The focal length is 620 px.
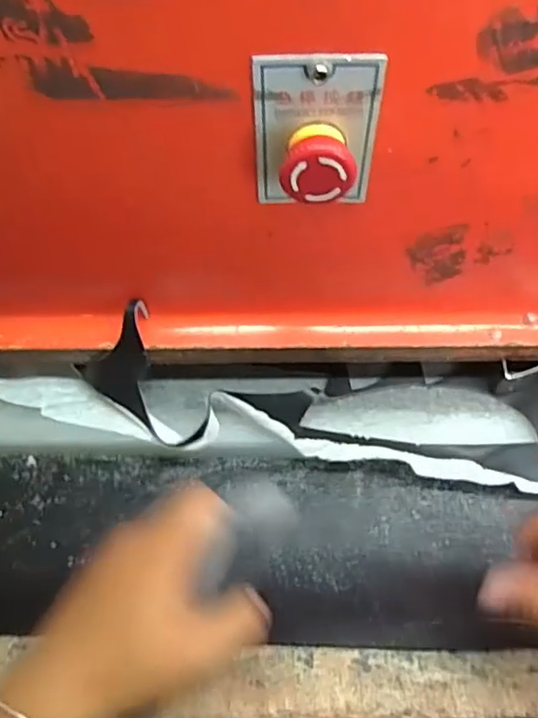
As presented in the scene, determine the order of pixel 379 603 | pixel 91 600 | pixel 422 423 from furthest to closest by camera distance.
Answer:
pixel 422 423
pixel 379 603
pixel 91 600

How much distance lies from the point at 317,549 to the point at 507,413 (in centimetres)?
18.4

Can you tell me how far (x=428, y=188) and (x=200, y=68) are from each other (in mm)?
143

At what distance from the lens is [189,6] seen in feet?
0.85

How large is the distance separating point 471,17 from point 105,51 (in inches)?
6.18

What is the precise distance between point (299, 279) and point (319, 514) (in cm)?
18.6

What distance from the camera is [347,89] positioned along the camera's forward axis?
0.964ft

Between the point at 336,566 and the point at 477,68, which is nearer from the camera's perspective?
the point at 477,68

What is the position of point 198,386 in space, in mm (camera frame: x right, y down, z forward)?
(-57, 23, 505)

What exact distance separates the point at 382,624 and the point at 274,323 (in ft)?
0.75

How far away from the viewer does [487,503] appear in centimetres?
48.6

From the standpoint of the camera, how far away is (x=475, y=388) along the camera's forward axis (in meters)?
0.50

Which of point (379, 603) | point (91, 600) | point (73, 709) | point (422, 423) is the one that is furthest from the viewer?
point (422, 423)

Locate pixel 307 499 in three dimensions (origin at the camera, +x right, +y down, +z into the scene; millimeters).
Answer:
(31, 113, 491)

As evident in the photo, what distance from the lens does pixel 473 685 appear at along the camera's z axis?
41.0 centimetres

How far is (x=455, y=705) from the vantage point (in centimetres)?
40.5

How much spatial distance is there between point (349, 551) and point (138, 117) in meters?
0.34

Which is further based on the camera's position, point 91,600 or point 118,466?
point 118,466

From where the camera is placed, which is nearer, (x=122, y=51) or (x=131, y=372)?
(x=122, y=51)

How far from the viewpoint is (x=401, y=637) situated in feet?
1.39

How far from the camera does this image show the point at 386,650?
1.390 ft

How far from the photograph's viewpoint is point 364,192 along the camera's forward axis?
13.80 inches

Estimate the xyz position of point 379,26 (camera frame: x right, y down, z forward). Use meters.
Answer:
(0.047, -0.141, 0.269)
